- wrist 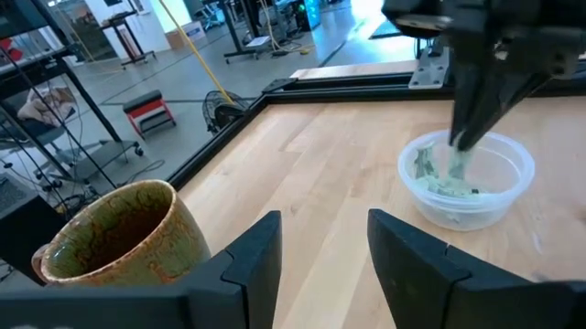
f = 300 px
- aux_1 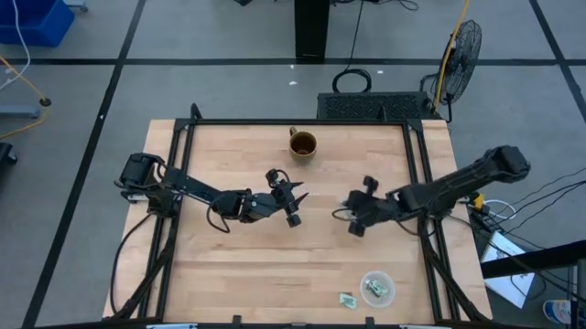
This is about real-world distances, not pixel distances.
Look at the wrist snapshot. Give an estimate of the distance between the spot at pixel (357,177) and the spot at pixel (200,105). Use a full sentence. Between the spot at pixel (357,177) and the spot at pixel (200,105), the distance is 344.6cm.
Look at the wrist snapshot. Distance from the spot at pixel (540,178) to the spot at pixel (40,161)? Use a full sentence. As the crow flies, the spot at pixel (40,161) to the spot at pixel (540,178) is 380.3cm.
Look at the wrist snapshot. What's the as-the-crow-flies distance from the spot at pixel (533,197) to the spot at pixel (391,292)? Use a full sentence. Measured in 3D, the distance from the spot at pixel (533,197) to the spot at pixel (391,292) is 27.6cm.
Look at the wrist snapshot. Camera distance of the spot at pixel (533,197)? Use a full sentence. The z-distance from the camera to the spot at pixel (533,197) is 27.9cm.
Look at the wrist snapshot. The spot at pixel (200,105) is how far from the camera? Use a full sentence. The range from the camera to the spot at pixel (200,105) is 351.1cm.
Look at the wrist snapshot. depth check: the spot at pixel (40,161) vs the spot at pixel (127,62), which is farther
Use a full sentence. Of the spot at pixel (40,161) and the spot at pixel (127,62), the more distant from the viewpoint is the spot at pixel (127,62).
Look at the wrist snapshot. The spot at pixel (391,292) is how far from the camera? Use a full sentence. The spot at pixel (391,292) sits 8.7cm from the camera.
